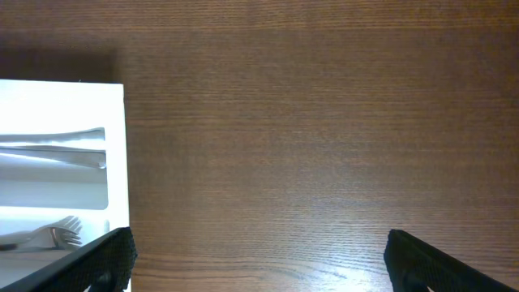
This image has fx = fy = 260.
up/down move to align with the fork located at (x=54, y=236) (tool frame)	down 14.1 centimeters
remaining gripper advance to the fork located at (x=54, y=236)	14.7 centimeters
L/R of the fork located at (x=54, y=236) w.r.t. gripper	left
